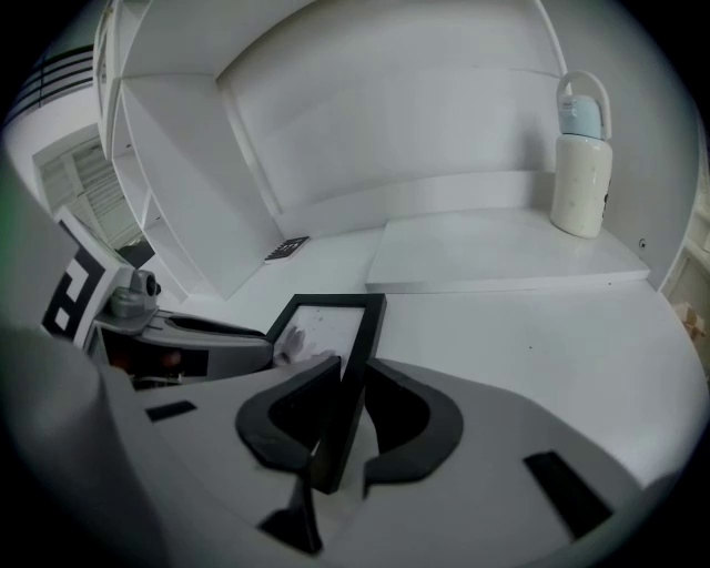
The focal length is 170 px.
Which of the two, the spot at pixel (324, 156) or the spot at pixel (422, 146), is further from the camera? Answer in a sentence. The farther one is the spot at pixel (324, 156).
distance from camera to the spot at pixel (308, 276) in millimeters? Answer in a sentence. Its depth is about 256 mm.
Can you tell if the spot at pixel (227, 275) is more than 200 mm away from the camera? Yes.
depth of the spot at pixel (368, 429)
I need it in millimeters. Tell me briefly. Maybe 96 mm.
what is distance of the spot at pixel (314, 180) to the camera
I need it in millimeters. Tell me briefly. Looks like 340 mm.
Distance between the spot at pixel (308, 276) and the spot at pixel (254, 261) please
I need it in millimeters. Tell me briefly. About 181 mm apart.
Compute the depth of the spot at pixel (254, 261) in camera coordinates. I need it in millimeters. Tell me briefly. Depth: 344 mm.
